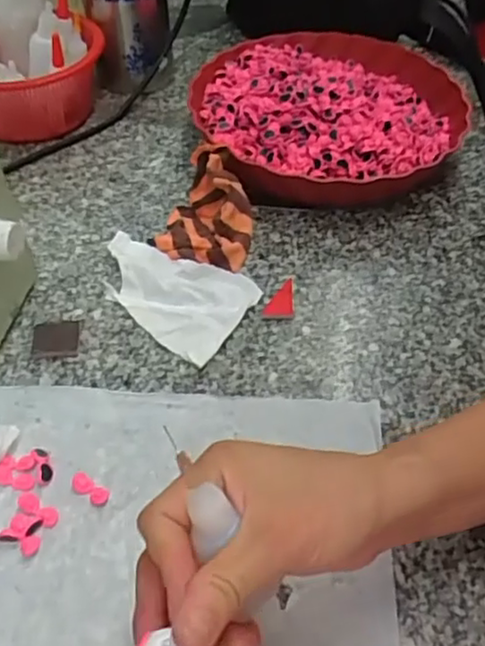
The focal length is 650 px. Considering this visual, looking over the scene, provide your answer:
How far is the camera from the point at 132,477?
0.383 meters

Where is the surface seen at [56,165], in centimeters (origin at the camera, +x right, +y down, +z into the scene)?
(-16.5, -14.1, 58.6)

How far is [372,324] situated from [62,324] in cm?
21.7

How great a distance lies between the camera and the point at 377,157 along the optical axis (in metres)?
0.534

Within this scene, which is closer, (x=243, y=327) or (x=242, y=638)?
(x=242, y=638)

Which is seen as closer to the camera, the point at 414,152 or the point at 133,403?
the point at 133,403

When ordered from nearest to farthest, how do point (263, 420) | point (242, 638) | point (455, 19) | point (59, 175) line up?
point (242, 638), point (263, 420), point (59, 175), point (455, 19)

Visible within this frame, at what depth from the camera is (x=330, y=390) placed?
42.5 centimetres

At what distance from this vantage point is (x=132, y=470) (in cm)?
38.7

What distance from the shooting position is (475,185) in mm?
571

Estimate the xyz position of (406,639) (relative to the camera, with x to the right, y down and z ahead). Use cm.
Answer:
(8.2, 15.7, 32.5)

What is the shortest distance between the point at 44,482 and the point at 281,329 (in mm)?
183

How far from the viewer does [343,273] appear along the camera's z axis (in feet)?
1.625

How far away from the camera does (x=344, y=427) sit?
407 millimetres

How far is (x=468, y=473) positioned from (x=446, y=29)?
1.707 feet

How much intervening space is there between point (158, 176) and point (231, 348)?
0.681 feet

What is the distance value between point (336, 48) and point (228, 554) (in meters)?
0.561

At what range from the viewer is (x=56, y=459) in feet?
1.277

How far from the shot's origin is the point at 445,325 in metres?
0.460

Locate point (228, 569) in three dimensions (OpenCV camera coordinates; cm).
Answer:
(-0.5, 9.2, 24.7)

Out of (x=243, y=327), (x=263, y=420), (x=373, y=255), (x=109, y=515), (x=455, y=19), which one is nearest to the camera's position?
(x=109, y=515)

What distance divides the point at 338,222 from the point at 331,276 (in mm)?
66

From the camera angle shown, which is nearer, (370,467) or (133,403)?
(370,467)
